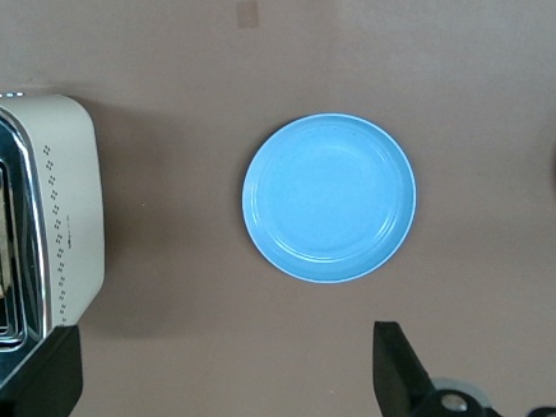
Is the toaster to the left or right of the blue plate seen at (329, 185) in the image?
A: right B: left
B: left
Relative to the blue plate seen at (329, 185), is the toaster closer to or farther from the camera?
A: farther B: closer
B: closer
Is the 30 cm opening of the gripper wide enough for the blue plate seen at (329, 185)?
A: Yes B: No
A: Yes
